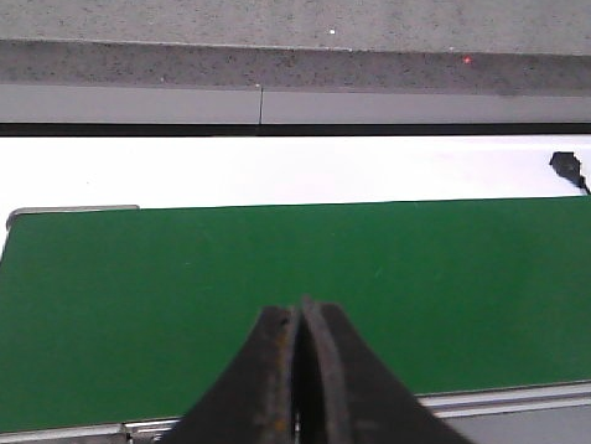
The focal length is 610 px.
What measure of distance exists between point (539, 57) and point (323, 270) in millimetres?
330

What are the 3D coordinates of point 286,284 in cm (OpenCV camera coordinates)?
(-0.5, 3.7, 35.9)

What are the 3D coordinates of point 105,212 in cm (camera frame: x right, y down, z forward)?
(-12.1, -0.6, 38.8)

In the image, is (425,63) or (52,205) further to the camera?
(425,63)

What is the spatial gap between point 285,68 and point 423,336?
289mm

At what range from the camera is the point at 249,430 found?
70 millimetres

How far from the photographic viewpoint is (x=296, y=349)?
0.350ft

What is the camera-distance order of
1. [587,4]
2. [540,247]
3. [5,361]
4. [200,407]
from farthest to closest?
[587,4], [540,247], [5,361], [200,407]

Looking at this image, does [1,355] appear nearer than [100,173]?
Yes

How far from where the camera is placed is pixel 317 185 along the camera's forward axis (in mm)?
538

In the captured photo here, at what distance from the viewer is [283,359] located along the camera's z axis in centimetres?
9.1

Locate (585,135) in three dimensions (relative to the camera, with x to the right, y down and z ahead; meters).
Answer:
(0.302, -0.090, 0.635)

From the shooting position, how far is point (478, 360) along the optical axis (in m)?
0.330

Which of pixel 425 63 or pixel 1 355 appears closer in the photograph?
pixel 1 355

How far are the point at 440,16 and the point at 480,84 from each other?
83 mm

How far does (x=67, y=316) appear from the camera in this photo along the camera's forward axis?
0.328 m

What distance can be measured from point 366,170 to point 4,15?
0.339 metres

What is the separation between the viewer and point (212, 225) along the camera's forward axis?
390 millimetres

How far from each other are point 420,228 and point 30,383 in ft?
0.813

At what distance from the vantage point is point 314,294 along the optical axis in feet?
1.168

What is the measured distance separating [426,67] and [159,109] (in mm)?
248

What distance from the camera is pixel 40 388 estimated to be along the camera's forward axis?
0.296 metres

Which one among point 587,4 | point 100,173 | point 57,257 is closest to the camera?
point 57,257
